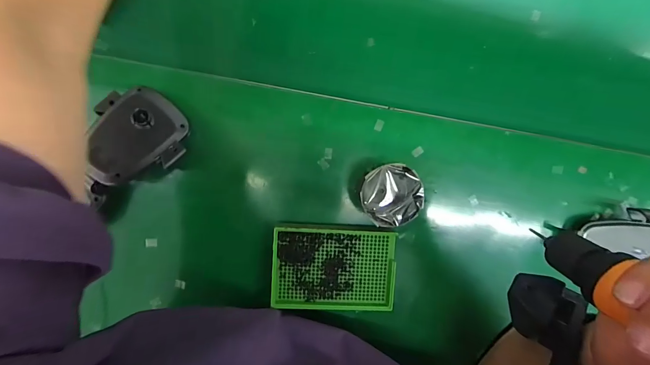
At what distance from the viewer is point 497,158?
1.215ft

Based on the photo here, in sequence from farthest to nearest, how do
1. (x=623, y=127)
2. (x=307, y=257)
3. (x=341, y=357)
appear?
(x=623, y=127), (x=307, y=257), (x=341, y=357)

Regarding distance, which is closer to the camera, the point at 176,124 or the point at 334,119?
the point at 176,124

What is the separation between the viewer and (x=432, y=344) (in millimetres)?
369

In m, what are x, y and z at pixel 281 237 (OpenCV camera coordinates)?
(-0.048, 0.061, 0.343)

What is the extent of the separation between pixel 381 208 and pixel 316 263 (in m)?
0.10

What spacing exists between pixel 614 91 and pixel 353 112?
58.7 centimetres

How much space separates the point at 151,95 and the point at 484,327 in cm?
44.2

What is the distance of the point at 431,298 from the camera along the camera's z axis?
38.1cm

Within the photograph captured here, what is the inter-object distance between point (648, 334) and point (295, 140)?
1.000ft

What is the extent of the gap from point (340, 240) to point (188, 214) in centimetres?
18.8

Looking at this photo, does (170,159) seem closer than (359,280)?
Yes

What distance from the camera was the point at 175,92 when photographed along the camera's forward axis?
338 millimetres

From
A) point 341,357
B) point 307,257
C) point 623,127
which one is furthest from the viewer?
point 623,127

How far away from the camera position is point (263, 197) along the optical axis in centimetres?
37.1

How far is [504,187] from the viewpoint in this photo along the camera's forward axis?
0.37 meters

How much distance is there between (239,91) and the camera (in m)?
0.35

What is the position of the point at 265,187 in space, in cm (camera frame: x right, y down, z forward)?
(-7.1, 0.6, 37.0)

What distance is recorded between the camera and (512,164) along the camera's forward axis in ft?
1.22

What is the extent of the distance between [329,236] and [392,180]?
9.6cm

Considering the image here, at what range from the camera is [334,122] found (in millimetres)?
352

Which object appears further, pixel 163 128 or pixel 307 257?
pixel 307 257

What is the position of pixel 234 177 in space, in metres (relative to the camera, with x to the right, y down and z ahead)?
(-0.108, -0.006, 0.371)
